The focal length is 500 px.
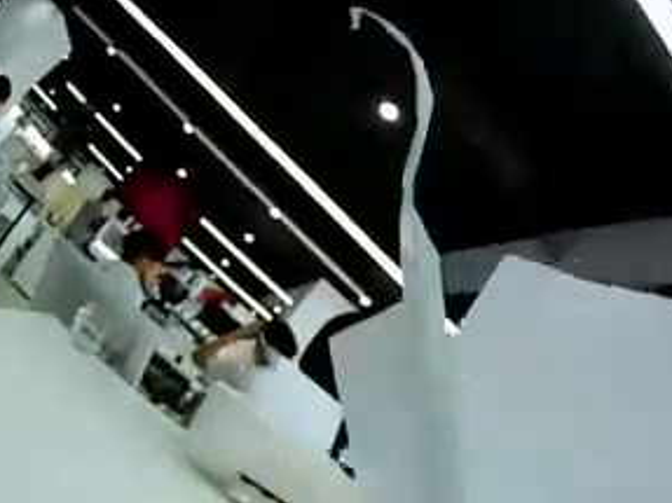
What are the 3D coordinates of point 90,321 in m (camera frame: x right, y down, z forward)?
(-0.532, 0.112, 0.958)

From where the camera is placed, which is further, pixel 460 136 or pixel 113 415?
pixel 460 136

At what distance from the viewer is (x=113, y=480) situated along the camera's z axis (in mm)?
445

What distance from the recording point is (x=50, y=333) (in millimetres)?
830

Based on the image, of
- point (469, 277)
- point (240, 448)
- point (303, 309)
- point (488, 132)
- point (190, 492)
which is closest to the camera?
point (190, 492)

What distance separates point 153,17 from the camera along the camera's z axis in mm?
4129

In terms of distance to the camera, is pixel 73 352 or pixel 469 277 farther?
pixel 469 277

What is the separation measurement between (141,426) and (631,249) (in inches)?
110.79

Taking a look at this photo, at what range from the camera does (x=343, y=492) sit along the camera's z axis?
83.8 centimetres

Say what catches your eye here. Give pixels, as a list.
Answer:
- white paper sheet (429, 398)
- wide white sheet (659, 469)

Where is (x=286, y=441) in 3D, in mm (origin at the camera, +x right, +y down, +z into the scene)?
(-94, 316, 804)

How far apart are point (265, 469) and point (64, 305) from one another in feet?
2.263

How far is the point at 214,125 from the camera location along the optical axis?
5.448 metres

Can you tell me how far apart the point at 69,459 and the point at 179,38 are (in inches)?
184.19

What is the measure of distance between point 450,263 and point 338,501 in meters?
3.587

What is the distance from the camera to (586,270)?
3.052 metres

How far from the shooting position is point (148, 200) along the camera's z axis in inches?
120.20

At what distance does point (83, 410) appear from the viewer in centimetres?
58.9
